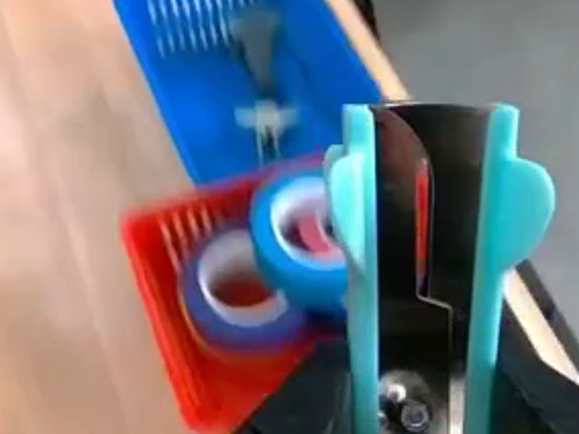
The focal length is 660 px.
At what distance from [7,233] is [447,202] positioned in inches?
13.65

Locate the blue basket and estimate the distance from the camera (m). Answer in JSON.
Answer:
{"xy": [215, 35], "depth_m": 0.448}

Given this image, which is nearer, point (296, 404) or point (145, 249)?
point (296, 404)

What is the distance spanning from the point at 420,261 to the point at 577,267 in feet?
4.545

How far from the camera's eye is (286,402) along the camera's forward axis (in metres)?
0.079

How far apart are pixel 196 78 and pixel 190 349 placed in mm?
195

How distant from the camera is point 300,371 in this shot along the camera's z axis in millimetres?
90

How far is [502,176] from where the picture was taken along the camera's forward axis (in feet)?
0.279

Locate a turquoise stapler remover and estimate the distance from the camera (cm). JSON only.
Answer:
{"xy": [425, 208], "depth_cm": 8.9}

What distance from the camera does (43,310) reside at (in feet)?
1.185

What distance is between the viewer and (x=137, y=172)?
0.408 metres

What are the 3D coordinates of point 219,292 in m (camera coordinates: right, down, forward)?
(-0.033, 0.036, 0.318)

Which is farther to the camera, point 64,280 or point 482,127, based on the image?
point 64,280

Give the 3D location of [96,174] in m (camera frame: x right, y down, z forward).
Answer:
(-0.113, -0.025, 0.406)

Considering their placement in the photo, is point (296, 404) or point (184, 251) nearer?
point (296, 404)

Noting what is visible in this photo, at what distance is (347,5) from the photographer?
48.1cm

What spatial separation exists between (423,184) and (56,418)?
0.970 ft

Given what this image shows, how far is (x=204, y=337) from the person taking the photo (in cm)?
31.5

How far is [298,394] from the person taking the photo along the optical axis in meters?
0.081
